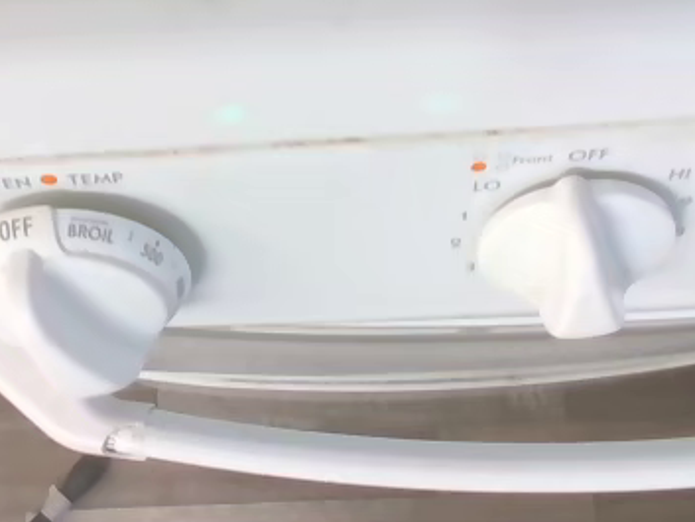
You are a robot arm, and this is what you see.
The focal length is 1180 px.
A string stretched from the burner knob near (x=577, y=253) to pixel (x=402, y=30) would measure 7.5 cm.
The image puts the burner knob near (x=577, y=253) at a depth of 29.3 cm.
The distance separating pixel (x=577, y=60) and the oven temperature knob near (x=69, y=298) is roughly 13.4 cm.
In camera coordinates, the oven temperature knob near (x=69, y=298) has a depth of 28.9 cm.
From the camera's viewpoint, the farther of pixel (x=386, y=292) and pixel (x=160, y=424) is pixel (x=160, y=424).
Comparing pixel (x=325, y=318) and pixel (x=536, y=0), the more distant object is pixel (x=325, y=318).
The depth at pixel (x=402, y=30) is 25.8 cm.
